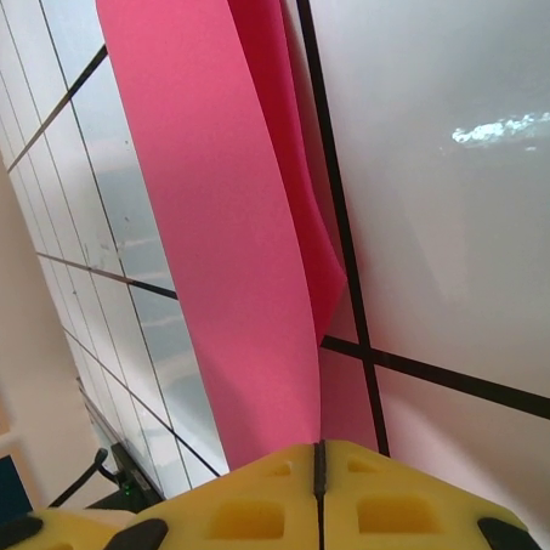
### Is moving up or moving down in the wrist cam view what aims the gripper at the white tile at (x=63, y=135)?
up

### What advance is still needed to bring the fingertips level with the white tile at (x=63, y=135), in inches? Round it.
approx. 9 inches

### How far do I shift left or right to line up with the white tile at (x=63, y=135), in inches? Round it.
left by 6 inches

